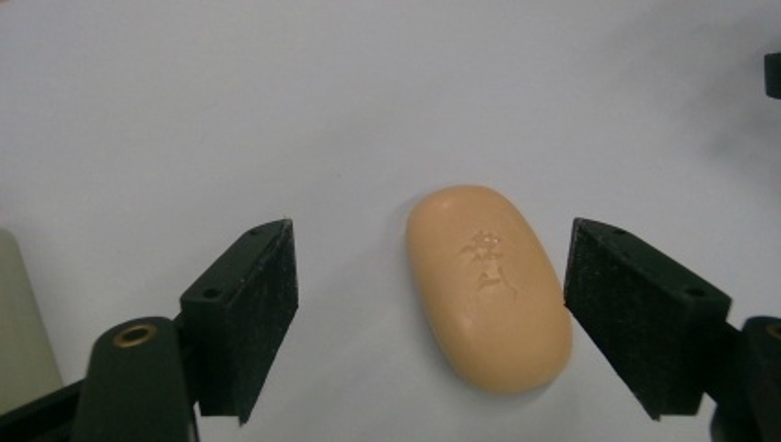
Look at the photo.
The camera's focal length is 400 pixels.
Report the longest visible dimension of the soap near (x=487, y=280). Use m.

Roughly 0.089 m at its longest.

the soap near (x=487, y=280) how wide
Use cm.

I'd say 5.6 cm.

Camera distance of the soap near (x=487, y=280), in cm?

It's about 15.8 cm away.

